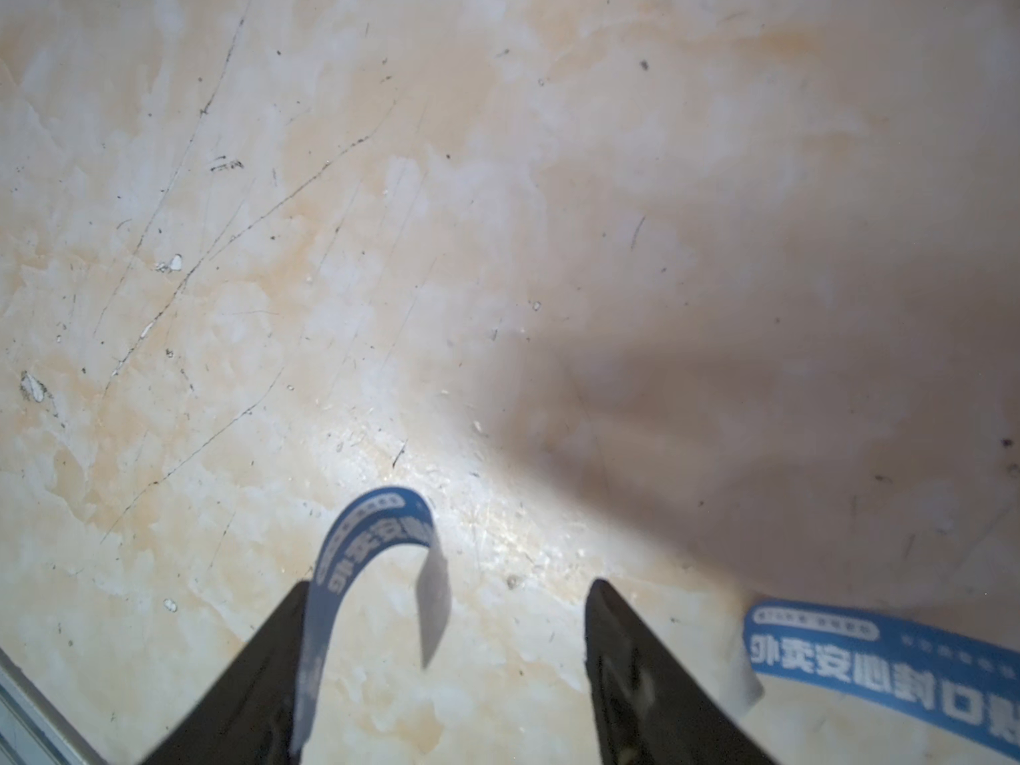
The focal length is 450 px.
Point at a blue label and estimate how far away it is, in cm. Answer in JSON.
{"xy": [795, 629], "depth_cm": 11.7}
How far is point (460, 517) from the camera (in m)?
0.150
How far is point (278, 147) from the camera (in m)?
0.165
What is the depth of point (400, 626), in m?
0.161
